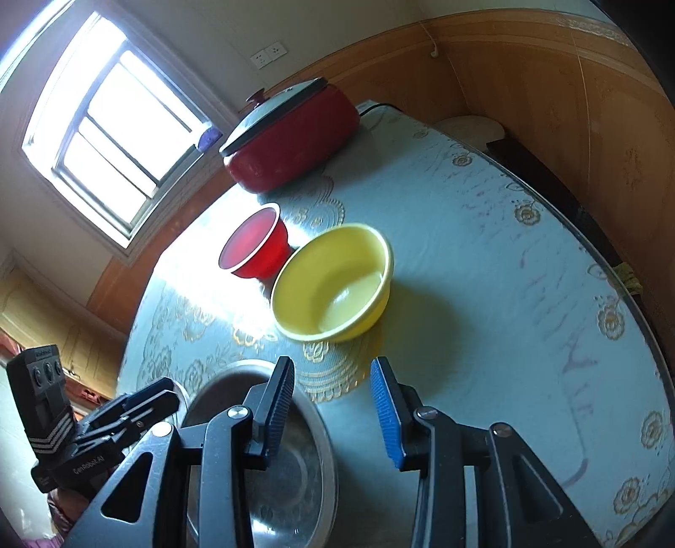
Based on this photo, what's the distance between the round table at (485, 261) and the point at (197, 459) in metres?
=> Approximately 0.230m.
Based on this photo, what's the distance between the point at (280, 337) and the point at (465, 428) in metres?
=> Approximately 0.228m.
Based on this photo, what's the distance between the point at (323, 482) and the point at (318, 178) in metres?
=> Approximately 0.458m.
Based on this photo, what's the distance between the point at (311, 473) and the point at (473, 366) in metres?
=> Approximately 0.149m.
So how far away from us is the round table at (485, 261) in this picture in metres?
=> Roughly 0.191m.
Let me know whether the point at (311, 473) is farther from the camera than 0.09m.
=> yes
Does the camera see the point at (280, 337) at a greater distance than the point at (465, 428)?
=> yes
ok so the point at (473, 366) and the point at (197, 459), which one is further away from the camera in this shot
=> The point at (473, 366).
